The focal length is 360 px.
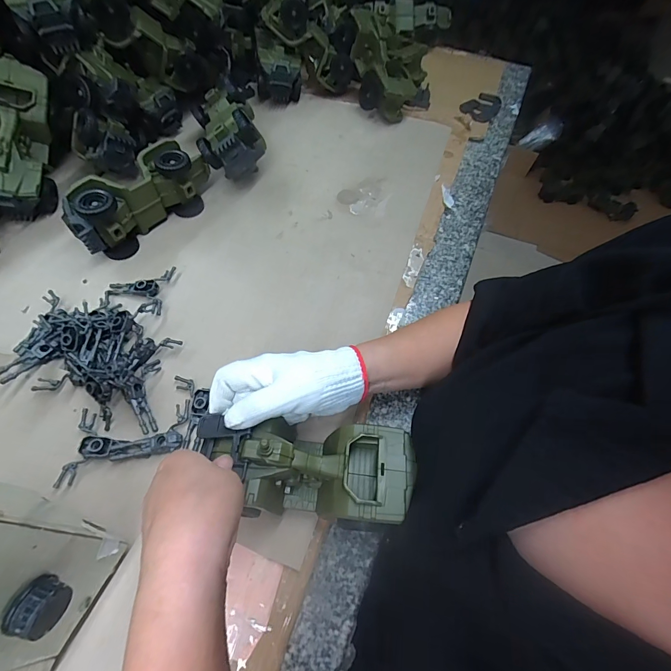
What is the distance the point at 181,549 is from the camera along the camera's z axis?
0.17 meters

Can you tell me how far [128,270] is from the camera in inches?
18.49

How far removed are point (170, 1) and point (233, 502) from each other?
0.77 meters

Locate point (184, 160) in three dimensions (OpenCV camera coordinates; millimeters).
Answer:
(-202, -233, 478)

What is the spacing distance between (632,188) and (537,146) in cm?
56.5

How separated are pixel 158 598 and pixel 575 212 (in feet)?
6.73

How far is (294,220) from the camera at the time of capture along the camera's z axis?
53.2cm

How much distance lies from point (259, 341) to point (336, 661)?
308mm

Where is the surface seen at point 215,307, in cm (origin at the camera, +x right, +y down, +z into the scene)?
(-15.0, -3.5, 44.8)

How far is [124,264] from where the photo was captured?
1.558 ft

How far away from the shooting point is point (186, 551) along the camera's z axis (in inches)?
6.84

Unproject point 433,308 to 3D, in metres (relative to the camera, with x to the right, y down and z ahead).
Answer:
(0.129, -0.035, 0.475)

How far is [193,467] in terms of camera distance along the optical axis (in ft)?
0.73

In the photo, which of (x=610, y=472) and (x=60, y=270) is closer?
(x=610, y=472)

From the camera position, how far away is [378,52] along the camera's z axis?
2.077 feet

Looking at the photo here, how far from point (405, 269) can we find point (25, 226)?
54.2cm

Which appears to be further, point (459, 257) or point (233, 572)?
point (459, 257)

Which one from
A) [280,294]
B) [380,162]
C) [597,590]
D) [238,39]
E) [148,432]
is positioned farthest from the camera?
[238,39]

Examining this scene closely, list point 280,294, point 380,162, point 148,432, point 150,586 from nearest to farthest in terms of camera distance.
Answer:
point 150,586, point 148,432, point 280,294, point 380,162

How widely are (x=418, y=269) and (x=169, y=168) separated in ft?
1.18

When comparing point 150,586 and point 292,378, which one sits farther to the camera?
point 292,378

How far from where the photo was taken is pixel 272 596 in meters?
0.30

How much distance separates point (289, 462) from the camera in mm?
288
